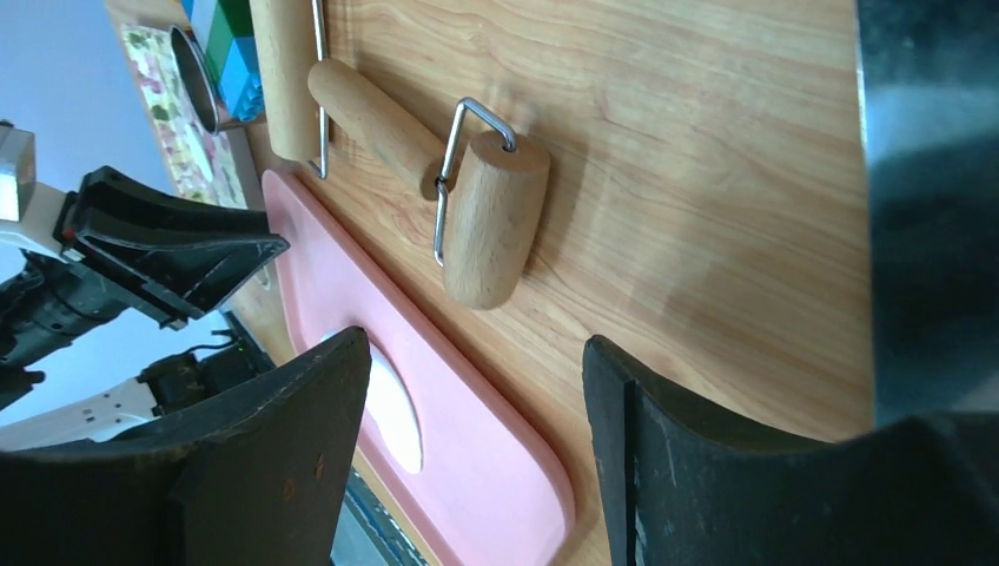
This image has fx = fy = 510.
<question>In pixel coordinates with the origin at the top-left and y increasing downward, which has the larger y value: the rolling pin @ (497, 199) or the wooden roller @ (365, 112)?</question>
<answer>The rolling pin.</answer>
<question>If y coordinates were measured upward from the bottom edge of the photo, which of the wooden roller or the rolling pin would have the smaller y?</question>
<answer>The rolling pin.</answer>
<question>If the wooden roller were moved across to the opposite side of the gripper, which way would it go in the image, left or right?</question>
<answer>Right.</answer>
